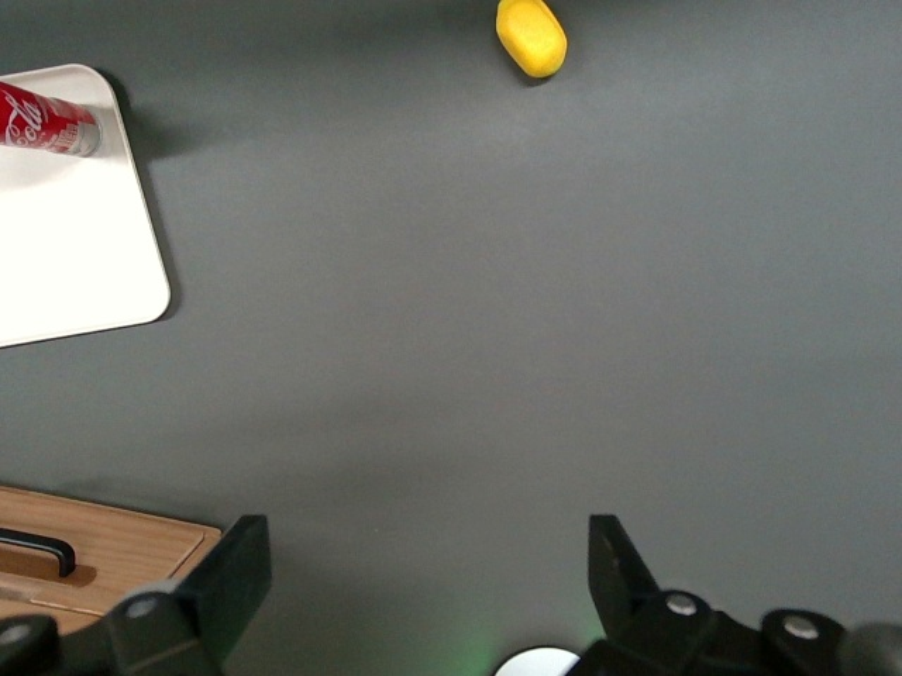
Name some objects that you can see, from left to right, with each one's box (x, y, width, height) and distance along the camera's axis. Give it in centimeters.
1. white tray: [0, 65, 169, 281]; 59.2 cm
2. red soda can: [0, 82, 101, 74]; 47.1 cm
3. wooden drawer box: [0, 487, 221, 147]; 58.4 cm
4. yellow lemon: [496, 0, 72, 77]; 50.6 cm

